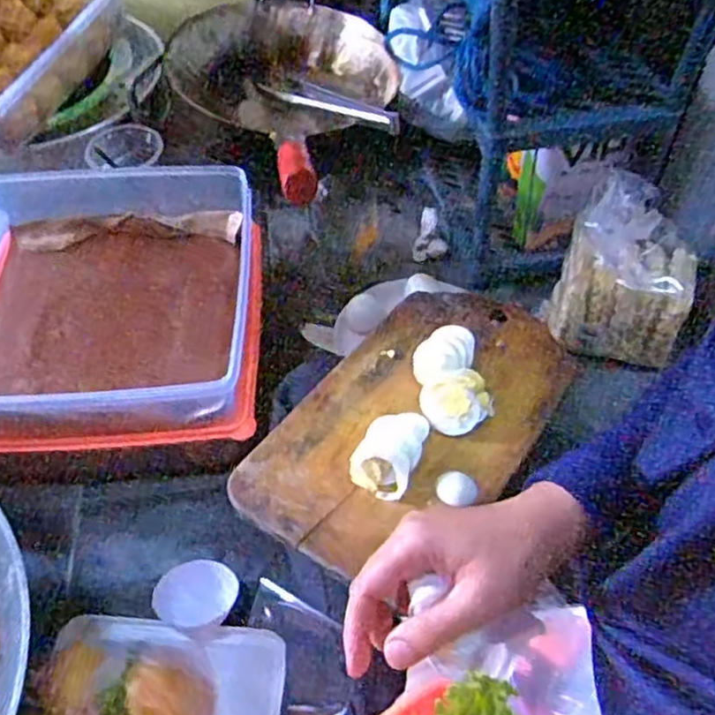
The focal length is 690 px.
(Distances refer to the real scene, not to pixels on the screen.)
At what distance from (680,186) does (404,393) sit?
1.230 ft

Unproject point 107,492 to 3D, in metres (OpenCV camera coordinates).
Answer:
(-0.242, 0.131, 0.674)

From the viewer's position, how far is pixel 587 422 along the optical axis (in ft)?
1.841

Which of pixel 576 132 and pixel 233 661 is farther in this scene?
pixel 576 132

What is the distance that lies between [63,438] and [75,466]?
7.6cm

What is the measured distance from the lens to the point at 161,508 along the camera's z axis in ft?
2.183

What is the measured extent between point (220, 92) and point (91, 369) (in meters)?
0.412

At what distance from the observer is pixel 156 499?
26.43 inches

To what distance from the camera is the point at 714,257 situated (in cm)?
70.1

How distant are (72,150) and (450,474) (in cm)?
63.0

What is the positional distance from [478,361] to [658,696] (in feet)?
0.934

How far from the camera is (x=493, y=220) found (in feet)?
2.823

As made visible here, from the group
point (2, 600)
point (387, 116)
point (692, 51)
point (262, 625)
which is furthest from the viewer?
point (387, 116)

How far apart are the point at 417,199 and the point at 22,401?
19.97 inches

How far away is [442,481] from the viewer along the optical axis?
0.514 m

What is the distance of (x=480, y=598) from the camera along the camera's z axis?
0.354 metres

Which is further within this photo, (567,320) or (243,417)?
(567,320)

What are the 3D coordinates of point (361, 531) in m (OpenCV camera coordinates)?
(0.003, 0.123, 0.488)

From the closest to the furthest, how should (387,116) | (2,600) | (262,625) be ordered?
(2,600) → (262,625) → (387,116)

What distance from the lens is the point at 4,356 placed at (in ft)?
2.176

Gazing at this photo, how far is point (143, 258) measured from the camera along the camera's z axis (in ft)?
2.421

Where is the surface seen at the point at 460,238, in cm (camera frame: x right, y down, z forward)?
(12.7, -14.6, 85.2)

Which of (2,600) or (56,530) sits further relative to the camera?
(56,530)
